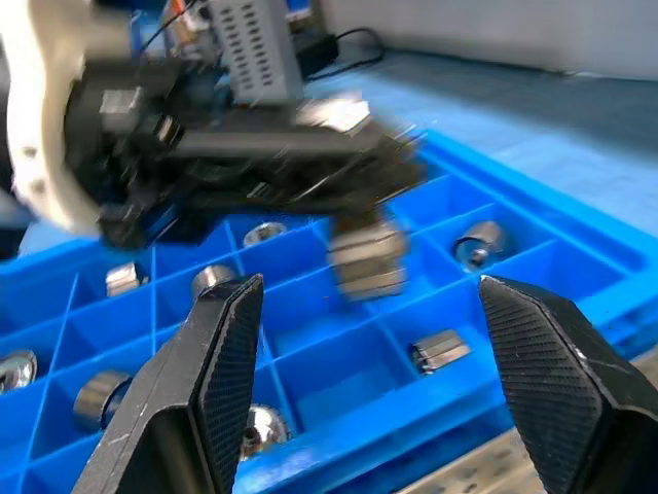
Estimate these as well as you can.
Prompt: Quick one: depth of the spot at pixel (253, 350)?
(a) 2.9cm
(b) 1.6cm
(c) 9.1cm
(d) 5.1cm
Response: c

Prompt: If I drew a straight line from the spot at pixel (107, 326) to the spot at pixel (253, 350), how long would it be?
(a) 20.0cm
(b) 29.8cm
Response: a

Prompt: What depth would a depth sensor at the camera report for the spot at pixel (431, 471)?
(a) 6.4cm
(b) 4.2cm
(c) 14.7cm
(d) 9.7cm
Response: c

Prompt: From the camera, how far is the spot at pixel (545, 340)?
(a) 7.5cm
(b) 11.7cm
Response: a

Prompt: Please report the distance between the lens and the spot at pixel (209, 365).
(a) 12.3cm
(b) 6.7cm
Response: b

Prompt: Which of these is closer to the viewer: the spot at pixel (279, 49) or the spot at pixel (107, 326)?
(a) the spot at pixel (279, 49)
(b) the spot at pixel (107, 326)
Response: b

